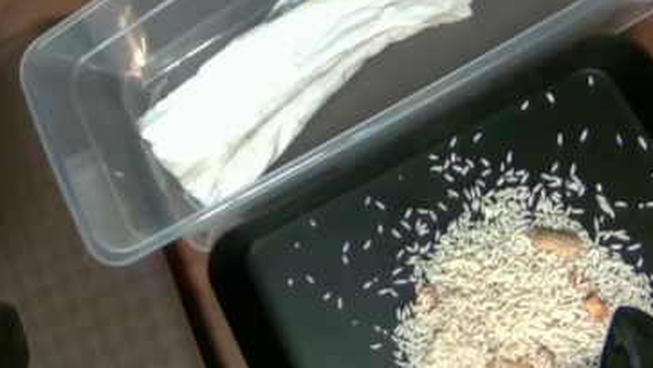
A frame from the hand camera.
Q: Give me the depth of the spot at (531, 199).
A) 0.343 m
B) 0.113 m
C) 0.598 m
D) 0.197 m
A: A
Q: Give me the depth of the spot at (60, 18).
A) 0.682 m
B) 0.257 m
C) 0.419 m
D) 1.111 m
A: C
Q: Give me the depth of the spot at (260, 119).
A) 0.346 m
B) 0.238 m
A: A
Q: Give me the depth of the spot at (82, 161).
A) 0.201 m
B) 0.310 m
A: B
